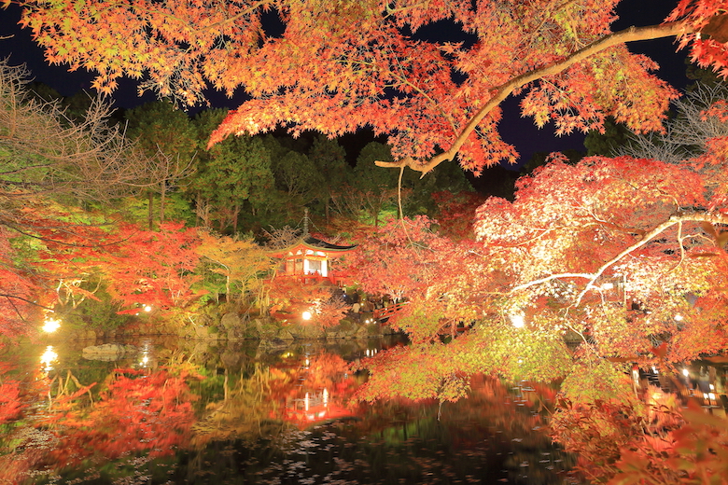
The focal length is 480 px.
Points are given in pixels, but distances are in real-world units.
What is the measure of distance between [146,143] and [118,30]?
1016 inches

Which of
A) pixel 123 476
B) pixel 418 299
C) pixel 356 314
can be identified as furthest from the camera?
pixel 356 314

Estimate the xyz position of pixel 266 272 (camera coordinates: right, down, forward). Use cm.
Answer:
(-604, 188, 2989)

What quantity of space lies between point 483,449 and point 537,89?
21.0ft

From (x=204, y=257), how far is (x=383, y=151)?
16233mm

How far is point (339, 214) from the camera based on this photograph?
1494 inches

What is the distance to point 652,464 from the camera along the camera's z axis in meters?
3.25

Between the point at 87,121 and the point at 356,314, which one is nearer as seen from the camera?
the point at 87,121

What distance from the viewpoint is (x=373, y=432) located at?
10117 millimetres

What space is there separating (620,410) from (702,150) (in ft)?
57.9

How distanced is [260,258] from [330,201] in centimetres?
1474

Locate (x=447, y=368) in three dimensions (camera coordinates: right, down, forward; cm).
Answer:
(160, 243, 926)

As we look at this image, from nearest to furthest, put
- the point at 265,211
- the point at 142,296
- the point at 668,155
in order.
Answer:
the point at 668,155
the point at 142,296
the point at 265,211

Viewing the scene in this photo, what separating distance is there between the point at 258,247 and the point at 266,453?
18.8m

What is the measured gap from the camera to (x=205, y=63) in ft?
20.8

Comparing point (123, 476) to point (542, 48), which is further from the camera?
point (123, 476)

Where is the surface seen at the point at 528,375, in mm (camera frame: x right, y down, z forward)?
(3042, 2456, 8914)

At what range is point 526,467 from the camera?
26.2 ft

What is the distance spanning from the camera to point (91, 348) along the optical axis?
20516 mm

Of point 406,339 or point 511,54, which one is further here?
point 406,339

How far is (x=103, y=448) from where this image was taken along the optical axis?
884 centimetres

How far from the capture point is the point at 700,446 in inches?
84.7

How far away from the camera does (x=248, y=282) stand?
26.2 meters
